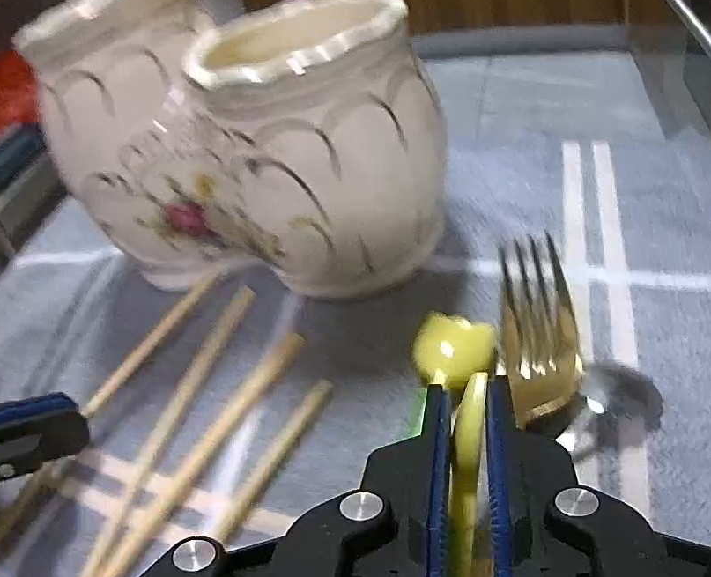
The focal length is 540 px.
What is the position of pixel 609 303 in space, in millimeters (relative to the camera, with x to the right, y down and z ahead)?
(88, 6, 174)

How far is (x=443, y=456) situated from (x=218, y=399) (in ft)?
0.392

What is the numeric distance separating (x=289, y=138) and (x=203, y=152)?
1.51 inches

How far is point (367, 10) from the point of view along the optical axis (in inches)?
7.32

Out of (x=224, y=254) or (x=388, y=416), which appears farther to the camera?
(x=224, y=254)

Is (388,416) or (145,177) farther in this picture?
(145,177)

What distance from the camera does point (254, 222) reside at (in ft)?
0.606

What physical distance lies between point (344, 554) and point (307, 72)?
0.126 m

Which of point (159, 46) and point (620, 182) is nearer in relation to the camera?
point (159, 46)

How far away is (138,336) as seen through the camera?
0.762 feet

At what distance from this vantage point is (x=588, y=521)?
0.228 feet

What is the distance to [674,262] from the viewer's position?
17.7 cm

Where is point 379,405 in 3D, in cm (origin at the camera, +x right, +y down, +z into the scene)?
(0.7, 3.8, 17.5)

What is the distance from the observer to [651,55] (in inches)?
42.21

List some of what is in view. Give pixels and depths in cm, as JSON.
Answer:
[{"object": "yellow-green utensil", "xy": [470, 434], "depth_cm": 11.9}, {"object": "spoon", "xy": [605, 389], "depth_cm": 15.1}, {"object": "gold fork", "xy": [536, 310], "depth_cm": 16.4}]

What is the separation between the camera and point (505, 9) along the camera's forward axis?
140.2 centimetres

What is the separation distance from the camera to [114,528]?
0.164 metres

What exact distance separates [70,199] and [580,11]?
4.893 ft
